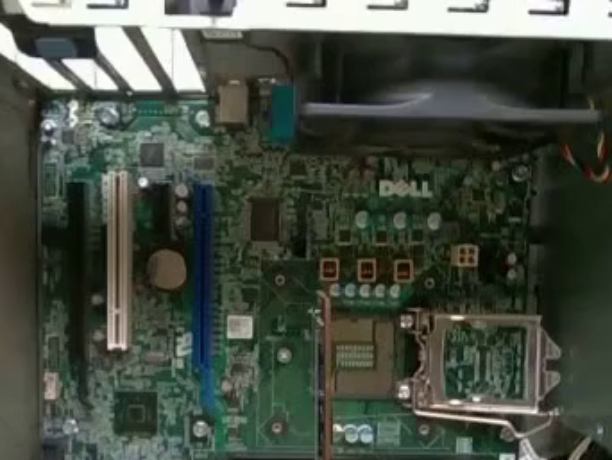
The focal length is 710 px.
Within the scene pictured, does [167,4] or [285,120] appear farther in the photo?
[285,120]

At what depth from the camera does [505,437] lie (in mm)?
356

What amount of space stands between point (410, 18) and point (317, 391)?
20.7cm

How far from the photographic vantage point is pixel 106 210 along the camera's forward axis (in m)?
0.348

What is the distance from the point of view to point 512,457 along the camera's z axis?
357 mm

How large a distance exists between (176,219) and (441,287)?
0.137m

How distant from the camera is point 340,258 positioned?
14.02 inches

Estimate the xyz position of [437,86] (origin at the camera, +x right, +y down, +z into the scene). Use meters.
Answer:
(0.039, -0.042, 0.217)

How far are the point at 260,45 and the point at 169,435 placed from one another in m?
0.206

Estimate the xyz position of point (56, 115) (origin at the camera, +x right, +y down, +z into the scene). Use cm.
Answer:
(-12.3, -5.6, 35.1)

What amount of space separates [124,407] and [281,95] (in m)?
0.171

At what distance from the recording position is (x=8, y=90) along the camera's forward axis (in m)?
0.317

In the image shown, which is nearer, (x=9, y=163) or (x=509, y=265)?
(x=9, y=163)

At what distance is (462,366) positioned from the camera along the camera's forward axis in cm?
35.8

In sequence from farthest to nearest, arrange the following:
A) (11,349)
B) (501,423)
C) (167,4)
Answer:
(501,423)
(11,349)
(167,4)

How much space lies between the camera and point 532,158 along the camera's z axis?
1.194 ft

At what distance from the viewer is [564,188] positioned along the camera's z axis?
0.346 metres
